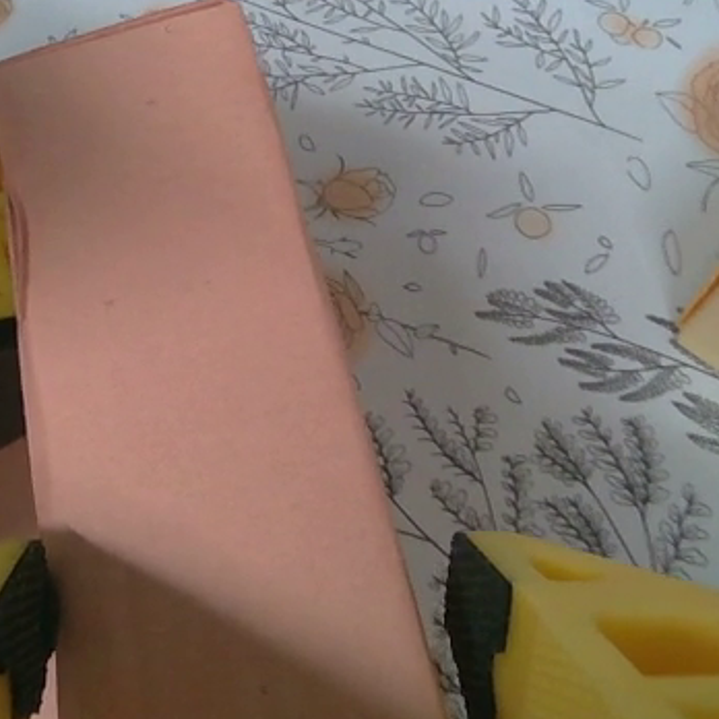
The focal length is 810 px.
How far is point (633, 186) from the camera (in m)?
0.215
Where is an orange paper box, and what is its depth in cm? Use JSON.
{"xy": [242, 616], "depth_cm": 8.3}
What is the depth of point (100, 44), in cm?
11.8
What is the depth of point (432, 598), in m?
0.171
